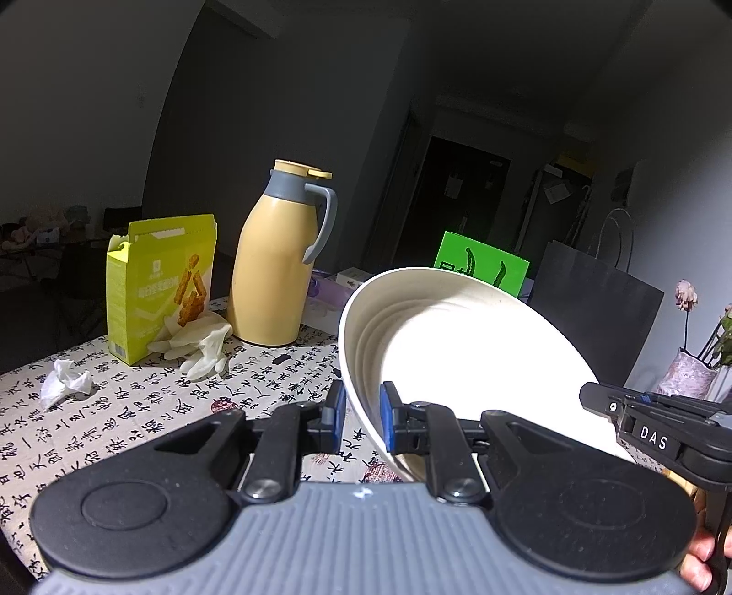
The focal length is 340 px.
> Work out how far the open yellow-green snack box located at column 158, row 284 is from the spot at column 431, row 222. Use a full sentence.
A straight line from the open yellow-green snack box located at column 158, row 284 to the spot at column 431, row 222 would be 4.552 m long.
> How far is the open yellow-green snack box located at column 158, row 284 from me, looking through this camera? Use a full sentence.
Looking through the camera, the open yellow-green snack box located at column 158, row 284 is about 0.427 m away.
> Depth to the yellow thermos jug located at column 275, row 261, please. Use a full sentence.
Looking through the camera, the yellow thermos jug located at column 275, row 261 is about 0.540 m away.
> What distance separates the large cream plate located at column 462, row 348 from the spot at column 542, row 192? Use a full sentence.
Taking depth into account, the large cream plate located at column 462, row 348 and the spot at column 542, row 192 are 3.198 m apart.
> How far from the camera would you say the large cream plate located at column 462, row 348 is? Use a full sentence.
Seen from the camera, the large cream plate located at column 462, row 348 lies at a depth of 0.222 m.
